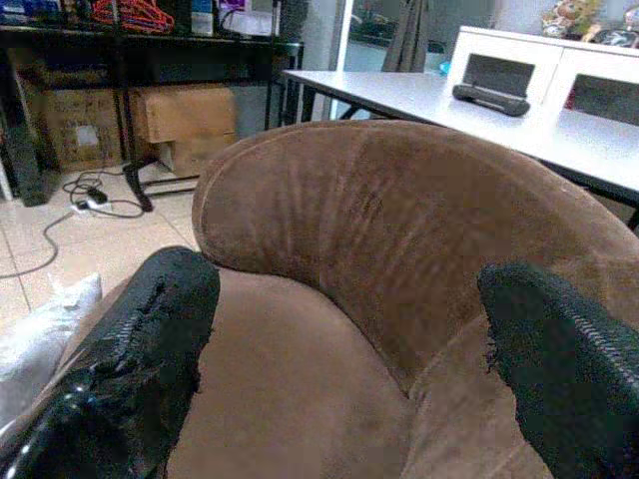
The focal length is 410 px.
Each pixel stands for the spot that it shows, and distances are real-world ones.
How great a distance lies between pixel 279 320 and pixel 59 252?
1114 millimetres

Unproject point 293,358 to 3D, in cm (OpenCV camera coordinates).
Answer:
(-4.2, 19.7, 64.2)

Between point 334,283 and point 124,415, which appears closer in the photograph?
point 124,415

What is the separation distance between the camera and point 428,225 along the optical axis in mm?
634

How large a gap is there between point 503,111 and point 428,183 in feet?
1.582

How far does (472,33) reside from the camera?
4.476 ft

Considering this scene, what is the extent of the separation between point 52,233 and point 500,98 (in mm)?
1589

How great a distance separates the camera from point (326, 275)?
801 millimetres

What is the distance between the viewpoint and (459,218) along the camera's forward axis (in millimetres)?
600

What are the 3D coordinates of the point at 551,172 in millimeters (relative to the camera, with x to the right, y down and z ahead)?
(346, -93, 603)

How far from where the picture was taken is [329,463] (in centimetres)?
51.1

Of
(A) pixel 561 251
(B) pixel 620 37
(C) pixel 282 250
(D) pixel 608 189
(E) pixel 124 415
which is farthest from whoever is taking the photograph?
(B) pixel 620 37

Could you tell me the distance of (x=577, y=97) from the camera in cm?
116.2

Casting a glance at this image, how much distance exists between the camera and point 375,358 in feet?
2.246

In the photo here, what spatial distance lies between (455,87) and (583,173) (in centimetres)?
52.1

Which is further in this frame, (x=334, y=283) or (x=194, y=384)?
(x=334, y=283)

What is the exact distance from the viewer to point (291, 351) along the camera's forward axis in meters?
0.655

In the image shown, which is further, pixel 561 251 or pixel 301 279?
pixel 301 279

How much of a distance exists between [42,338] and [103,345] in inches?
29.68

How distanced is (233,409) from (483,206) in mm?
449

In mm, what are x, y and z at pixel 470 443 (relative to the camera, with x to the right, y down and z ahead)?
(136, 188, 362)

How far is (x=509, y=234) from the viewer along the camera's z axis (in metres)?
0.535

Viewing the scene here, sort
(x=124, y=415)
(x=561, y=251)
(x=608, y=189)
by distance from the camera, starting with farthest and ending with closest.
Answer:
(x=608, y=189) > (x=561, y=251) > (x=124, y=415)
